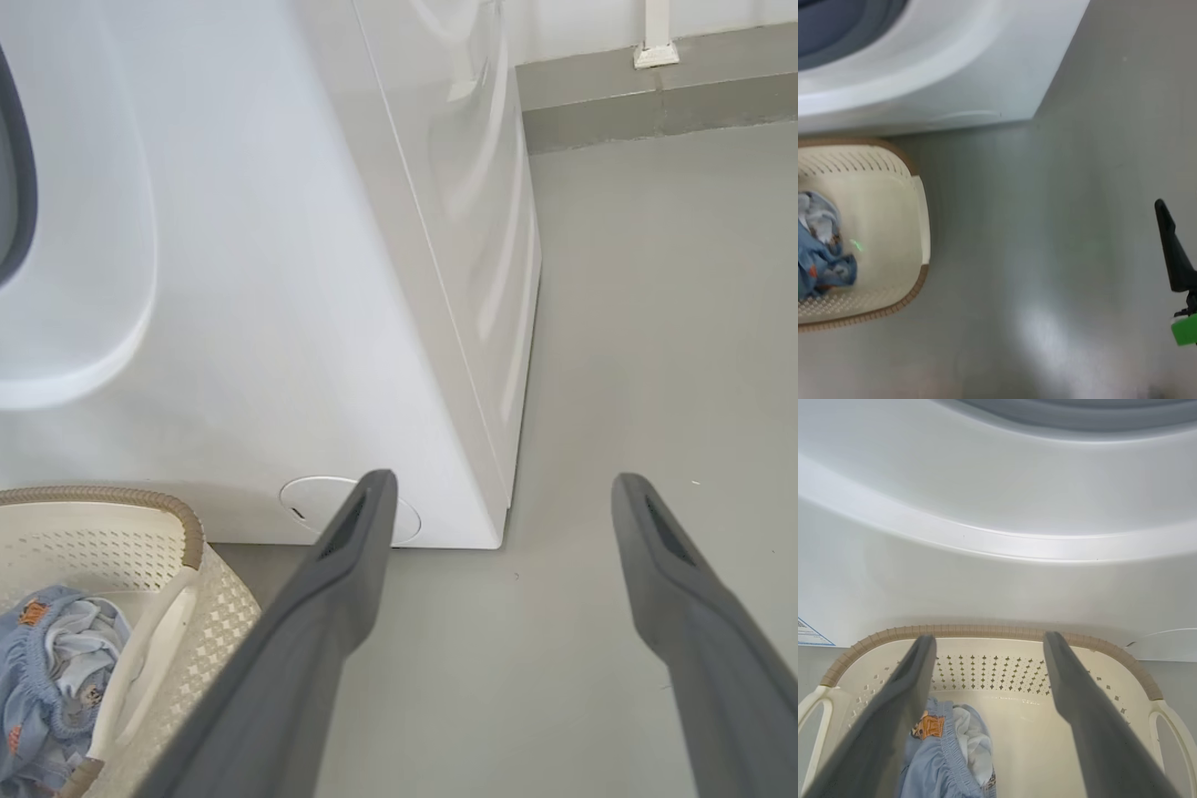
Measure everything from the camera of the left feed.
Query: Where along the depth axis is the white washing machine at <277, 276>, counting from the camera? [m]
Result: 0.256 m, roughly.
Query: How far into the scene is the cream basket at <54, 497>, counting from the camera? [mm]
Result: I'd estimate 478 mm.
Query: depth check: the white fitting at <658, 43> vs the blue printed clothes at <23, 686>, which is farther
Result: The more distant is the white fitting.
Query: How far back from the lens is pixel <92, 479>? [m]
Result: It's roughly 0.478 m from the lens.
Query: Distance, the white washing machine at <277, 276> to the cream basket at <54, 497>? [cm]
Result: It comes to 34.0 cm.
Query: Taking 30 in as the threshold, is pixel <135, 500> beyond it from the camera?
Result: no
